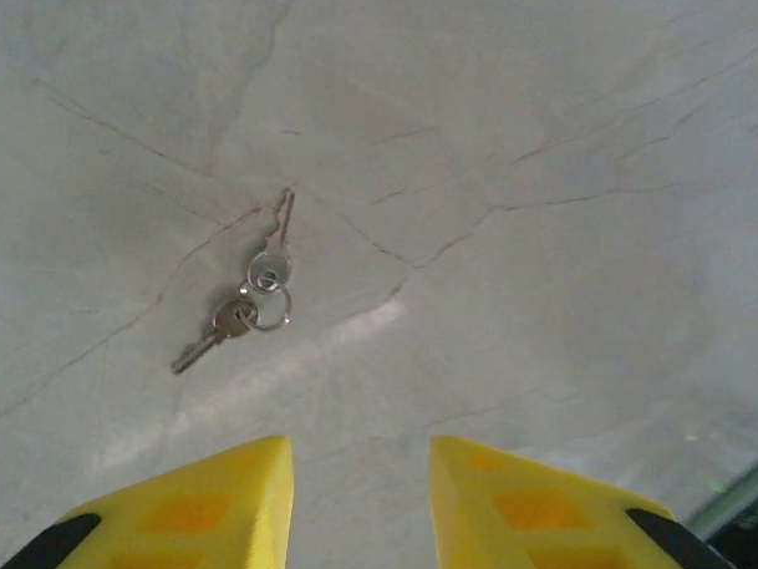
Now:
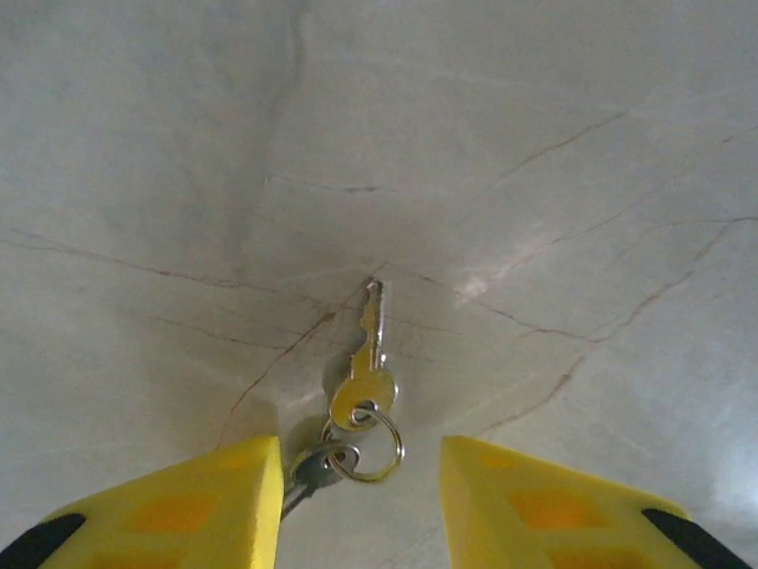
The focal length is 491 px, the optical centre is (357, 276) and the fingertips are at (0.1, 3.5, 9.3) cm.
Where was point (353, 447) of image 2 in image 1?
[257, 305]
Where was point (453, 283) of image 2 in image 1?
[335, 206]
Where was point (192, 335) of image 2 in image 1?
[168, 203]
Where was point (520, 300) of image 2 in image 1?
[374, 228]
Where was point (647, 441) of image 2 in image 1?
[443, 347]
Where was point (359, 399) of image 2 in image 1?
[266, 270]
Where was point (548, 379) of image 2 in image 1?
[385, 287]
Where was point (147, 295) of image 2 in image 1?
[146, 168]
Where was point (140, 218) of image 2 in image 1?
[155, 115]
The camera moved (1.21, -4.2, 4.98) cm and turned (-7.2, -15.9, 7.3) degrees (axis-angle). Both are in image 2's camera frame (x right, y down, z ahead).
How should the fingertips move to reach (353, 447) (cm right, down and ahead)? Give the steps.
Same point in image 1: (257, 305)
Lens distortion: small
With the camera's turn undone = (257, 305) rotated by (7.2, 15.9, -7.3) degrees = (395, 247)
Disparity in y = 247 - 447 = -200 px
Pixels from centre = 247 - 276 = -29 px
Depth = (focal length · move down - pixels from centre · move ahead) / disparity = (491 · (-4.2) - (-29) · 4.98) / (-200) = (-2062.2 - (-144.42)) / (-200) = -1917.78 / (-200) = 9.6 cm
Right of the camera = (x - centre x) · depth / focal length = (353 - 357) · 9.6 / 491 = -0.1 cm
Down from the camera = (y - centre y) · depth / focal length = (447 - 276) · 9.6 / 491 = 3.3 cm
From the fingertips = (right, down, depth) - fingertips = (-0.1, 3.3, 9.6) - (0.1, 3.5, 9.3) = (-0.2, -0.2, 0.3) cm
Between the fingers? yes
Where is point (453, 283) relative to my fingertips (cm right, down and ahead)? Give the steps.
Same point in image 1: (335, 206)
Lens distortion: small
With the camera's turn undone = (335, 206) rotated by (7.2, 15.9, -7.3) degrees = (461, 133)
Disparity in y = 133 - 283 = -150 px
Pixels from centre = 133 - 276 = -143 px
Depth = (focal length · move down - pixels from centre · move ahead) / disparity = (491 · (-4.2) - (-143) · 4.98) / (-150) = (-2062.2 - (-712.14)) / (-150) = -1350.06 / (-150) = 9.0 cm
Right of the camera = (x - centre x) · depth / focal length = (453 - 357) · 9.0 / 491 = 1.8 cm
Down from the camera = (y - centre y) · depth / focal length = (283 - 276) · 9.0 / 491 = 0.1 cm
From the fingertips = (right, down, depth) - fingertips = (1.8, 0.1, 9.0) - (0.1, 3.5, 9.3) = (1.7, -3.4, -0.3) cm
Between the fingers? no
